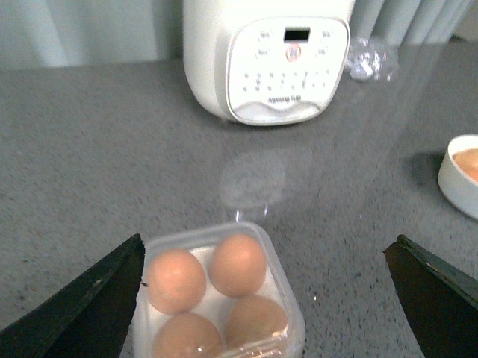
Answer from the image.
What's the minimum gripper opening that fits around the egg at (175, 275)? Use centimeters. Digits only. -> 3.7
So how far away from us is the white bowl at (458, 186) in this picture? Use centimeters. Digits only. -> 32.3
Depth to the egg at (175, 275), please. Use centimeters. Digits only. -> 18.8
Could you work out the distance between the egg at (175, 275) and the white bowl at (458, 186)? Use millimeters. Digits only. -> 317
